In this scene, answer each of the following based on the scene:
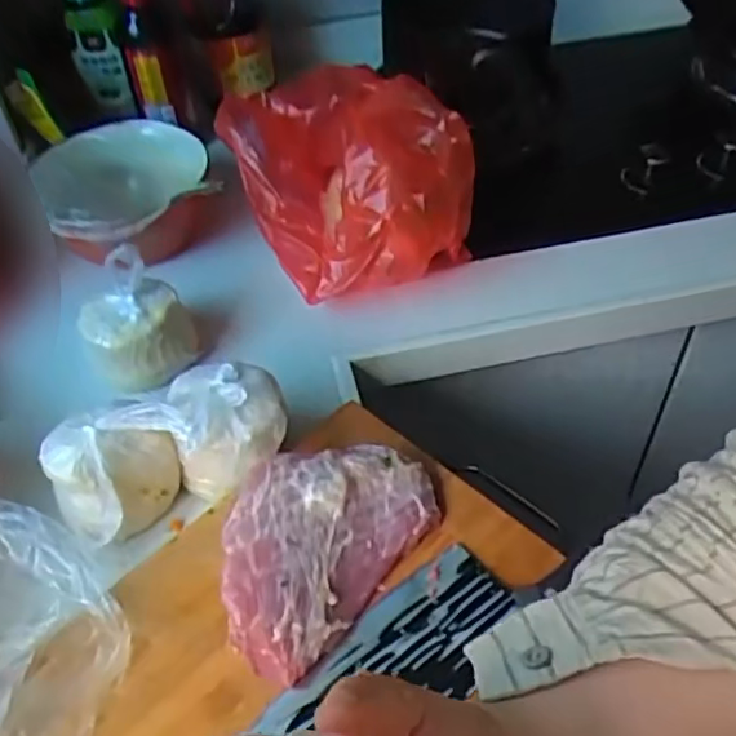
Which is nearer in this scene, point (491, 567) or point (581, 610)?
point (581, 610)

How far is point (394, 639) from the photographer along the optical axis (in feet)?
1.528

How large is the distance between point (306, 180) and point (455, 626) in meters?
0.490

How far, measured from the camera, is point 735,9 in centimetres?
86.0

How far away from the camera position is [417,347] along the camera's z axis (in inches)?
26.43

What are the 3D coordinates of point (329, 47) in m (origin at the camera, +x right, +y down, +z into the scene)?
(-0.058, -0.489, 1.152)

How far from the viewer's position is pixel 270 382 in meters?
0.543

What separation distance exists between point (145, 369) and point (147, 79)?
374 mm

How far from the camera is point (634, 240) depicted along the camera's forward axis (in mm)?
763

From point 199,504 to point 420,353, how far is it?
23.4 centimetres

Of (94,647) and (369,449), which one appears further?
(369,449)

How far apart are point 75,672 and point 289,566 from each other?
14.6 centimetres

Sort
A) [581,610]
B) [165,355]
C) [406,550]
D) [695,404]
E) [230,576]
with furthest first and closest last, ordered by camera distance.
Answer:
1. [695,404]
2. [165,355]
3. [406,550]
4. [230,576]
5. [581,610]

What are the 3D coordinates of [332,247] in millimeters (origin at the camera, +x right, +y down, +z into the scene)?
(-31, -106, 667)

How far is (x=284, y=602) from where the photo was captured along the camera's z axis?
45.4 centimetres

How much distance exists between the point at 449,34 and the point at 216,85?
322 mm

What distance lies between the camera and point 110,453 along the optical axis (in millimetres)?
518

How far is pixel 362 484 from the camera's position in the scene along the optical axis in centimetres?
50.7

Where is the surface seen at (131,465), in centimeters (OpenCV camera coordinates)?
(-16.4, 6.8, 52.4)

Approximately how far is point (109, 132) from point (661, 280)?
0.580 m

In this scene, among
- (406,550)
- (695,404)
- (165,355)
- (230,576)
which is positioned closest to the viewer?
(230,576)

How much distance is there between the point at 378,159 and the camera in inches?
25.67

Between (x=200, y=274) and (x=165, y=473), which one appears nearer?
(x=165, y=473)
